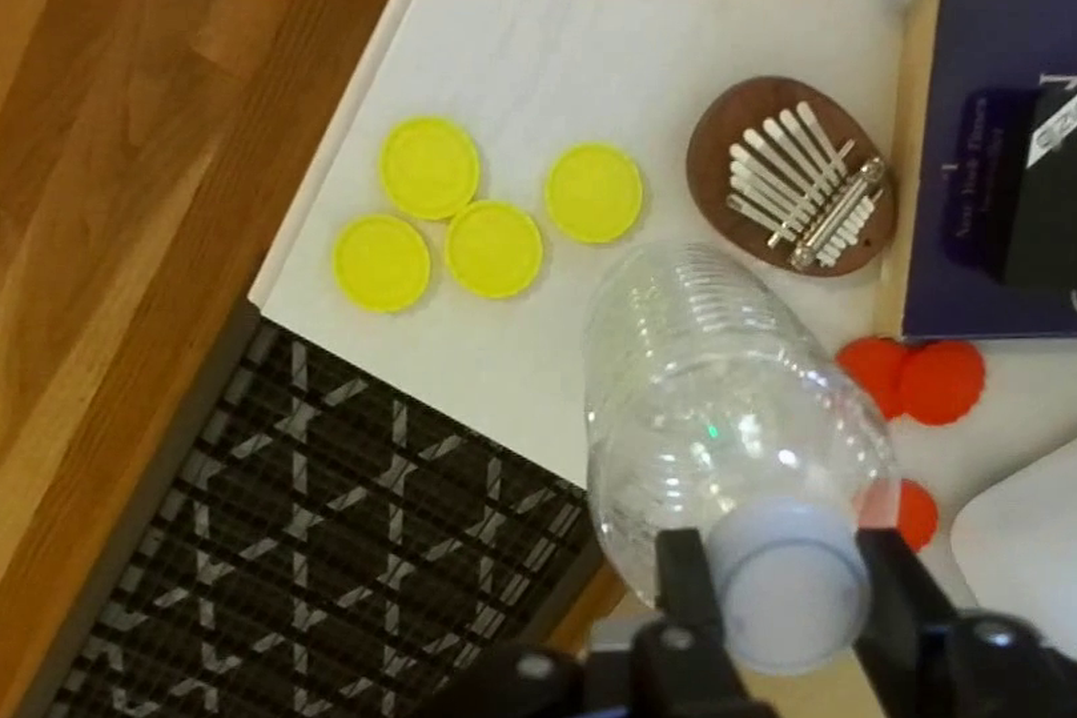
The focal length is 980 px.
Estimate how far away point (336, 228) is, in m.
0.318
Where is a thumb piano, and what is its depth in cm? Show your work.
Location: (794, 177)
Endpoints: (706, 113), (882, 246)
Size in pixels = √((882 − 706)² + (246 − 113)²) = 221 px
True size ≈ 7.0 cm
Distance = focal length × true size ÷ size in pixels = 980 × 7.0 ÷ 221 = 31.0 cm
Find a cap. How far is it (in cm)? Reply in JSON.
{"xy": [796, 612], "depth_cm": 15.8}
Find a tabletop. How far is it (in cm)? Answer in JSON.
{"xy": [497, 365], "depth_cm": 33.8}
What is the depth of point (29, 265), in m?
0.947
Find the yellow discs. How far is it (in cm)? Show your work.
Location: (491, 248)
Endpoints: (445, 249), (543, 249)
Size in pixels = 543 − 445 = 98 px
True size ≈ 3.2 cm
Distance = focal length × true size ÷ size in pixels = 980 × 3.2 ÷ 98 = 32.0 cm
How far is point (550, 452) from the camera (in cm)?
35.2
